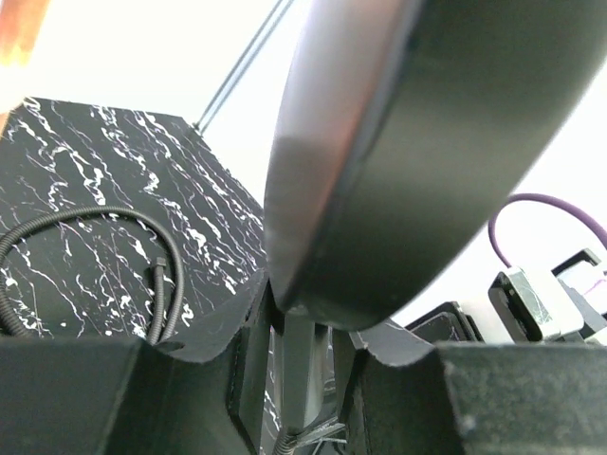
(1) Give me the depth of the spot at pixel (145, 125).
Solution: 31.9 in
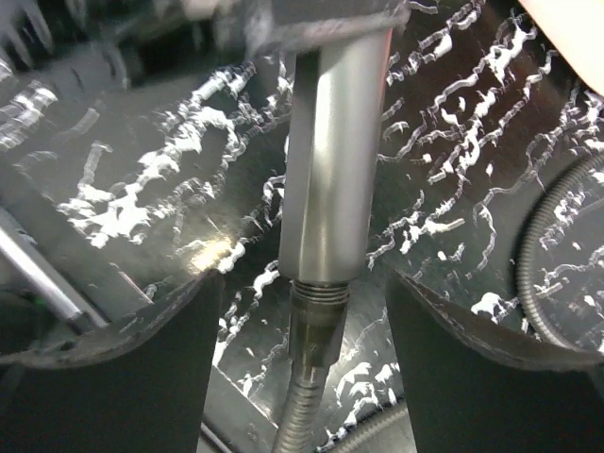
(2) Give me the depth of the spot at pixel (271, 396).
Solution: 11.4 in
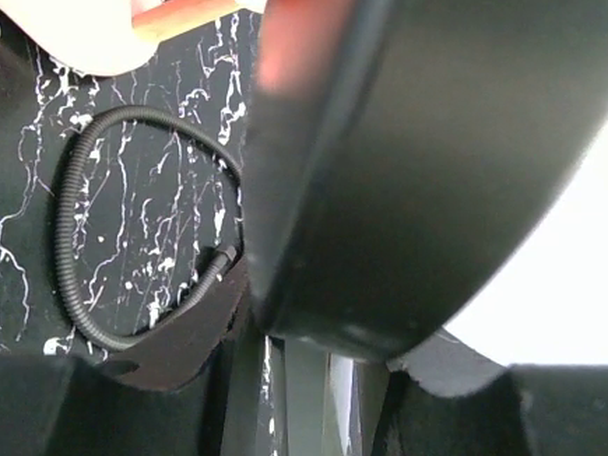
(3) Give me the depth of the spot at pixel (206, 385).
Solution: 2.7 in
